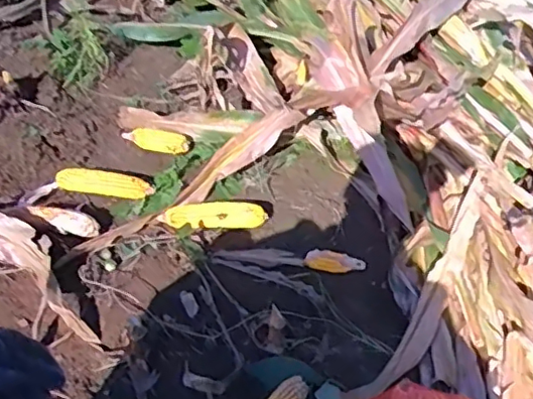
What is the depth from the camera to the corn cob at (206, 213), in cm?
130.4
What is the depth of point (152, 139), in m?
1.45
